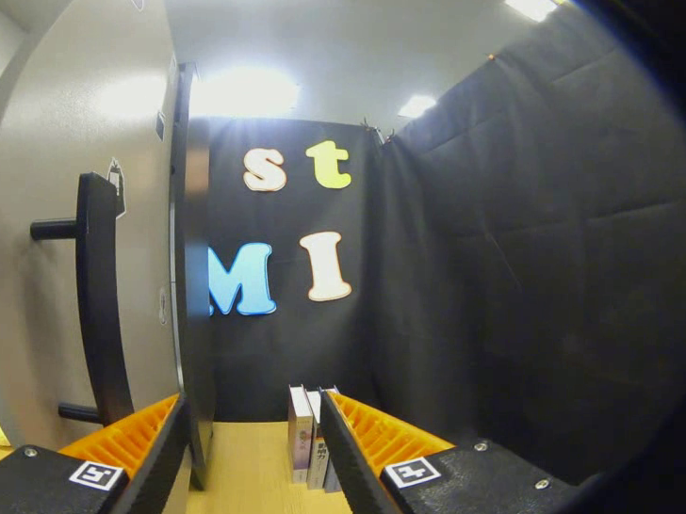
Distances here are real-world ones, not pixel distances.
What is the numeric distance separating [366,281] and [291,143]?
0.712 metres

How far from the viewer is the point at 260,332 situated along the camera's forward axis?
36.21 inches

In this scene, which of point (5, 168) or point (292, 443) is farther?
point (292, 443)

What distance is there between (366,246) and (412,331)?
15.46 inches

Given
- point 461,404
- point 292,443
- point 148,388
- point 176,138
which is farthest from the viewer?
point 461,404

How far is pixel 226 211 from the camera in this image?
3.365 ft

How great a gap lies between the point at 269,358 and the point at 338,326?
0.856 ft

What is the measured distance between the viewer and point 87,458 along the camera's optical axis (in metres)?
0.049

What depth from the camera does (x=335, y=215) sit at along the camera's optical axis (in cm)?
114.0

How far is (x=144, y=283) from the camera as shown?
25.8cm

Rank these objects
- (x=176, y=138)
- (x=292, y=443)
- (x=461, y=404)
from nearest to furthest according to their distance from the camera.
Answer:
(x=176, y=138)
(x=292, y=443)
(x=461, y=404)

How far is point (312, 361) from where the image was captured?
943mm

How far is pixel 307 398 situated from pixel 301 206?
798mm

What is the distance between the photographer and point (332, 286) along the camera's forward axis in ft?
3.423

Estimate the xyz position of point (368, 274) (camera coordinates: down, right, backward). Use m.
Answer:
(0.070, 0.096, -1.092)

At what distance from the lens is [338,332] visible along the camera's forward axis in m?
0.998

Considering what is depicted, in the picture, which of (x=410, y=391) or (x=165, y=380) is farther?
(x=410, y=391)

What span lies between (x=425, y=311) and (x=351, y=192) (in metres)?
0.589

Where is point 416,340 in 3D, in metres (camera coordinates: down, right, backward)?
(0.296, 0.250, -0.927)

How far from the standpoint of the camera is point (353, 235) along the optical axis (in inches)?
44.43

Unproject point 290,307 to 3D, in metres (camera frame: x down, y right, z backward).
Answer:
(0.191, -0.170, -0.980)

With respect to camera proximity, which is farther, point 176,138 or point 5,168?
point 176,138

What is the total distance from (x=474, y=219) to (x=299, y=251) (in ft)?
1.985
